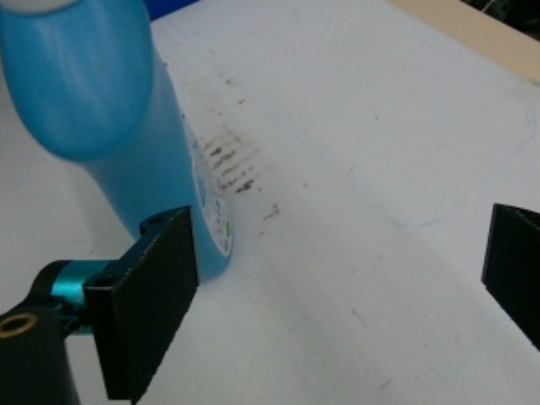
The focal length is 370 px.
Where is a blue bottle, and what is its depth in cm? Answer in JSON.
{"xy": [90, 85], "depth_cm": 12.3}
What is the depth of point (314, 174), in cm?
29.2
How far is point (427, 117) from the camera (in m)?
0.319
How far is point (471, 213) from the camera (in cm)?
26.7
